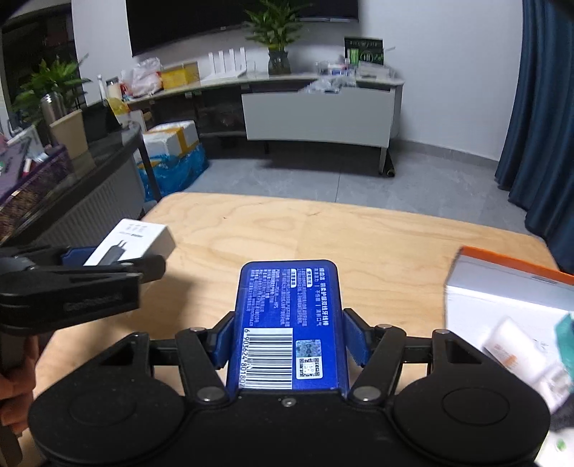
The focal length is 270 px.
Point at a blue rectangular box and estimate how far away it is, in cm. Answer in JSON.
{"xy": [287, 344], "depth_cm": 10.7}
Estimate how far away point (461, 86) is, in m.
0.925
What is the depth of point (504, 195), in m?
0.985
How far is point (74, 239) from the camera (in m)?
0.381
